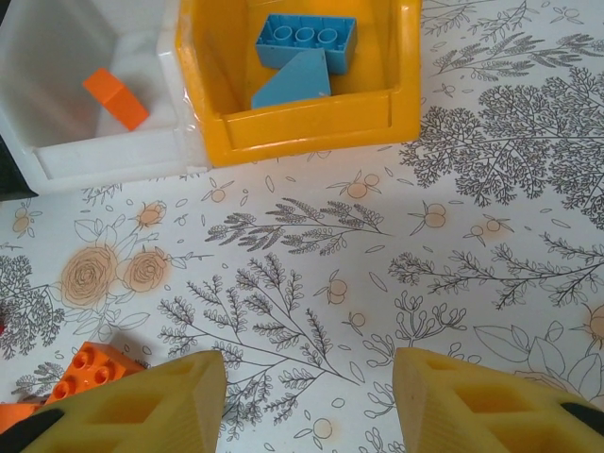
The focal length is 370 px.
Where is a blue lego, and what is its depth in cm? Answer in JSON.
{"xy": [288, 33], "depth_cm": 25.2}
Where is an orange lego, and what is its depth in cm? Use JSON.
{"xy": [104, 85], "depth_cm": 25.3}
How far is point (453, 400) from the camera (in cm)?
6.5
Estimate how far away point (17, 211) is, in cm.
27.0
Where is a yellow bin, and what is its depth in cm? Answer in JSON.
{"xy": [372, 109], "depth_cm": 19.4}
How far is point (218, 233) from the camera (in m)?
0.230
